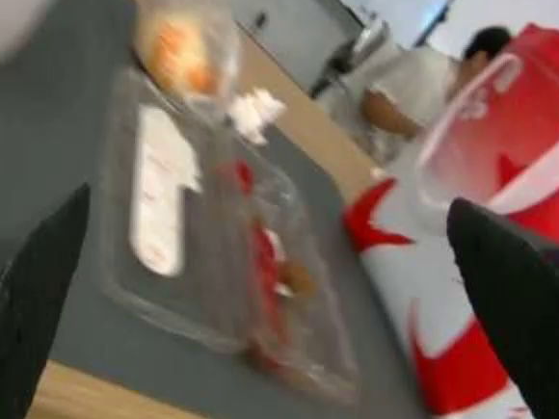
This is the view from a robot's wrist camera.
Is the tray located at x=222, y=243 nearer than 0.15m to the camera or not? no
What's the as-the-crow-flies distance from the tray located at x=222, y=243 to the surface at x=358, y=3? 3.130m
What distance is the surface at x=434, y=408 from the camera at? 0.482m
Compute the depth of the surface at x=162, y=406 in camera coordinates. 0.240m
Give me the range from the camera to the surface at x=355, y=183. 0.821m
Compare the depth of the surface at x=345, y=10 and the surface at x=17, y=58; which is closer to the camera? the surface at x=17, y=58
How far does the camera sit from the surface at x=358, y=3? 3.241m
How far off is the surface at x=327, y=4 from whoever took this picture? 3.339m
